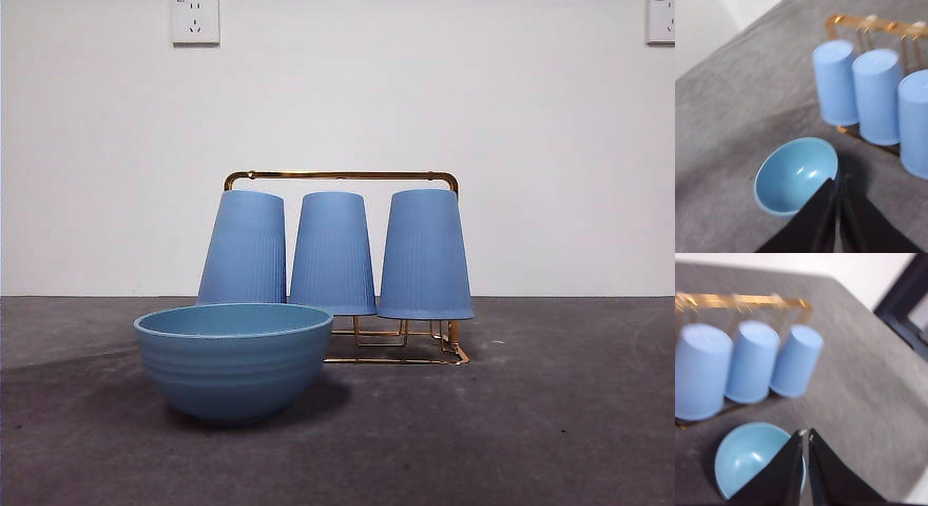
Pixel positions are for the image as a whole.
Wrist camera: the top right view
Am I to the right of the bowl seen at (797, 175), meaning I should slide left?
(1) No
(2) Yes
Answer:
2
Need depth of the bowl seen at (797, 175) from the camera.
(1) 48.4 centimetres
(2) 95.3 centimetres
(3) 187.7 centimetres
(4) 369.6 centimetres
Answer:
1
